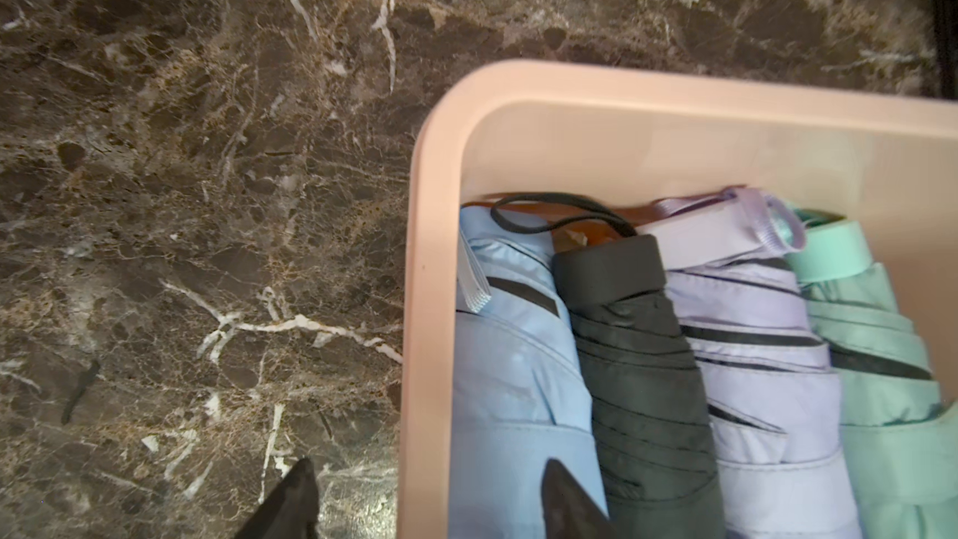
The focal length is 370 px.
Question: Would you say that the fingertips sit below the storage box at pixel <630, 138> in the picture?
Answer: Yes.

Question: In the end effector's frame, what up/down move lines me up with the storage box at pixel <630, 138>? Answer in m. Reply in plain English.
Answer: The gripper's vertical error to the storage box at pixel <630, 138>, expressed in its own frame, is 0.068 m up.

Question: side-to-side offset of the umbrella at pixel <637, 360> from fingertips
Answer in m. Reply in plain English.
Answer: Taken left-right from the claw, the umbrella at pixel <637, 360> is located 0.087 m right.

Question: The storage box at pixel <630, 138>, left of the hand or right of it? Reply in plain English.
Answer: To reach the storage box at pixel <630, 138>, the hand has to go right.

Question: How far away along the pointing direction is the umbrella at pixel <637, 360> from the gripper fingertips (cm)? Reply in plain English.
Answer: To be level with the umbrella at pixel <637, 360>, the gripper must still advance 5.9 cm.

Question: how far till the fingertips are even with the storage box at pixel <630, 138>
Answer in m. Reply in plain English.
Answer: Measured along the approach axis, the fingertips are short of the storage box at pixel <630, 138> by 0.070 m.

